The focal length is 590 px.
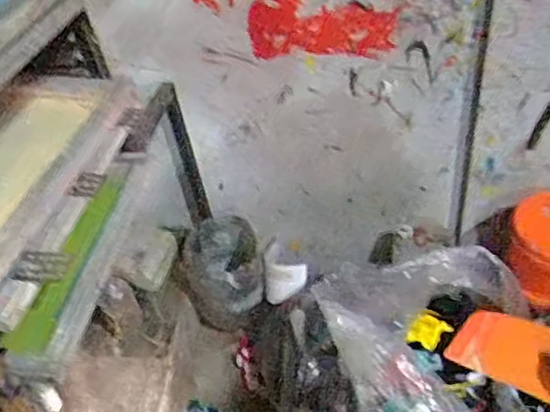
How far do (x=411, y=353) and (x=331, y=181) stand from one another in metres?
0.548

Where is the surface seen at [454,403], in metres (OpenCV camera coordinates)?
(0.378, 0.416, 1.237)

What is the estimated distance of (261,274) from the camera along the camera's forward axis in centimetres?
164.7

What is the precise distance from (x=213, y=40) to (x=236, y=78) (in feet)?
0.371

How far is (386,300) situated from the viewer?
4.406 ft

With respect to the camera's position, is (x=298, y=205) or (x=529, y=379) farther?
(x=298, y=205)

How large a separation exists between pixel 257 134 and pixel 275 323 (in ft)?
1.810

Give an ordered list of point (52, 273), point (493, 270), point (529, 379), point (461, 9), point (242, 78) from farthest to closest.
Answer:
1. point (242, 78)
2. point (493, 270)
3. point (461, 9)
4. point (52, 273)
5. point (529, 379)

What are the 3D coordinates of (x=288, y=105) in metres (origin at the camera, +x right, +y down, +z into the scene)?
(0.035, -0.258, 1.521)

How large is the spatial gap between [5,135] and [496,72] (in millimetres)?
947

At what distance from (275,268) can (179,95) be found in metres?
0.529

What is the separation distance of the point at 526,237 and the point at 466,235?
0.817 ft

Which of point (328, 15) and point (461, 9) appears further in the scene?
point (328, 15)

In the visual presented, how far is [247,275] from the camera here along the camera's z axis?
1.647 meters

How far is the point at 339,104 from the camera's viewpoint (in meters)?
1.471

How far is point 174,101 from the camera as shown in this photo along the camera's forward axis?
157.2cm

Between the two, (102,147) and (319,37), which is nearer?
(102,147)

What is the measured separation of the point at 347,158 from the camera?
5.139 feet

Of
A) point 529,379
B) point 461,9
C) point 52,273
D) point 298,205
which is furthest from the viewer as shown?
point 298,205

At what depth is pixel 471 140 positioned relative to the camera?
136.7cm

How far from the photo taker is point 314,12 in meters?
1.329

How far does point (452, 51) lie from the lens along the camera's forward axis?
1255 mm

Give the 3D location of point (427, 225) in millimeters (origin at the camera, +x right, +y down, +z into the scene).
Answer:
(416, 54, 1598)
